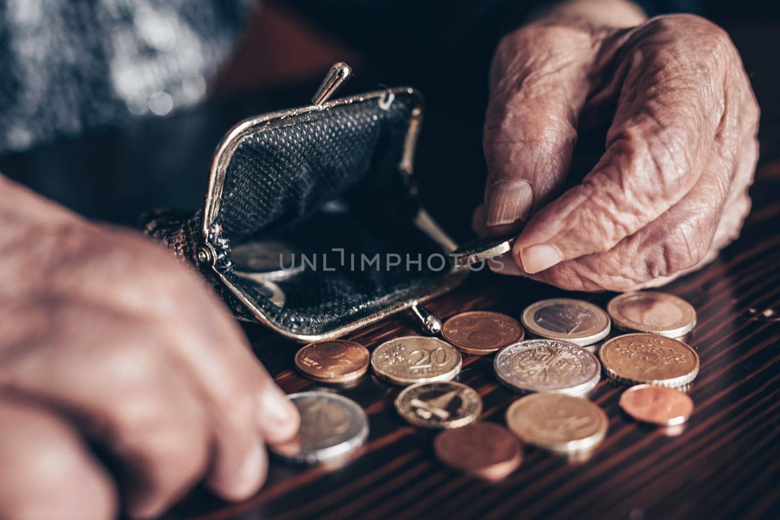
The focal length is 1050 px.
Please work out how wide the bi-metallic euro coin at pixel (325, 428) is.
about 2.1 cm
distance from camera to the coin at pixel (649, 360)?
about 25.9 cm
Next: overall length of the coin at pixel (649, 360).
about 2.5 cm
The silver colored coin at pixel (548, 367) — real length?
about 2.7 cm
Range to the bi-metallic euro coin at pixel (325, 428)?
about 23.5 cm
